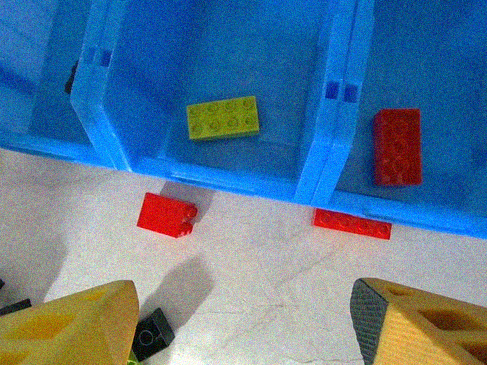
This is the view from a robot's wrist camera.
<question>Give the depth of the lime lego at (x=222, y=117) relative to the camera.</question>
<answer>26.9 centimeters, roughly.</answer>
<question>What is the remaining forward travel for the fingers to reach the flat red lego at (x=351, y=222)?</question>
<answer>14.3 centimeters ahead.</answer>
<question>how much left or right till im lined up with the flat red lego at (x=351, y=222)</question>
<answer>Looks like 9.2 centimeters to the right.</answer>
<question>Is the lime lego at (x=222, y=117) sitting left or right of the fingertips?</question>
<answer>Looks like left.</answer>
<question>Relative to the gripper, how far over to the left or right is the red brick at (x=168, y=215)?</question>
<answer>Best guess: 6.4 centimeters to the left.</answer>
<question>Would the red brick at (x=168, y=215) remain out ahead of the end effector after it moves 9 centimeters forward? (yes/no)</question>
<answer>Yes</answer>
